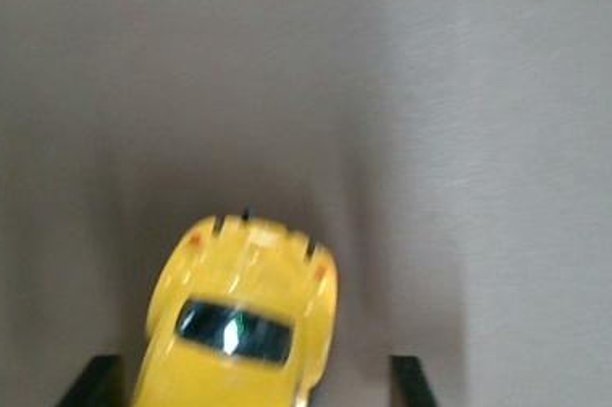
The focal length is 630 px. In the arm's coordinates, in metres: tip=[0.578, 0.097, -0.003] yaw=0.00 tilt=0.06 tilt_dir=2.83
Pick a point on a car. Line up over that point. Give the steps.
Car: at (241, 318)
Where the gripper would land: (254, 380)
Gap right in the picture ≈ 0.001 m
Gap up in the picture ≈ 0.027 m
Picture right, in the arm's axes = (cos(yaw), sin(yaw)) = (cos(0.00), sin(0.00)) = (1.000, 0.000)
Picture up, in the arm's axes = (-sin(yaw), cos(yaw)) = (0.000, 1.000)
Move = gap right × picture right + gap up × picture up = 0.001 × (1.000, 0.000) + 0.027 × (0.000, 1.000) = (0.001, 0.027) m
New position = tip + move = (0.578, 0.097) + (0.001, 0.027) = (0.579, 0.124) m
Distance to move = √(0.001² + 0.027²) = 0.027 m
Lined up already (within 0.02 m)? 0.027 ≥ 0.02, so no
